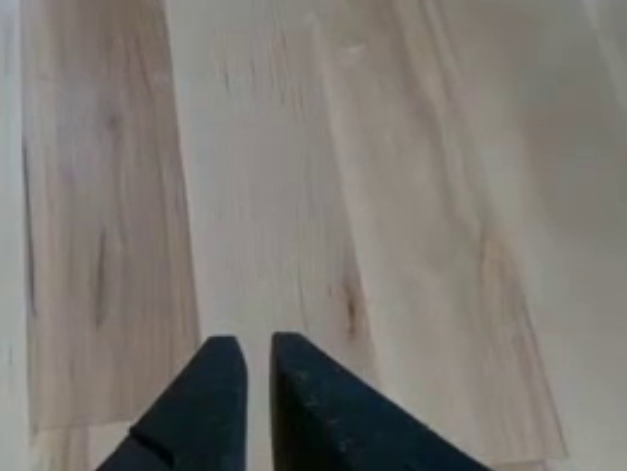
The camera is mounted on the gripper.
Prompt: How far away does the surface at (x=611, y=135) sit from the point where this was shot? (in millimetres)
Response: 251

Prompt: What distance is the surface at (x=202, y=130) from the camera at? (in millimetres)
Response: 222

Prompt: How far is the surface at (x=611, y=135) located from the surface at (x=611, y=390)? (in millimetres)
Response: 78

Prompt: Quick one: depth of the surface at (x=162, y=15)? (in millimetres)
Response: 234

Prompt: Which is nearer in depth, the surface at (x=75, y=433) or the surface at (x=611, y=390)?
Response: surface at (x=75, y=433)

Prompt: distance from camera to the surface at (x=164, y=135)? (in millimetres)
Response: 219

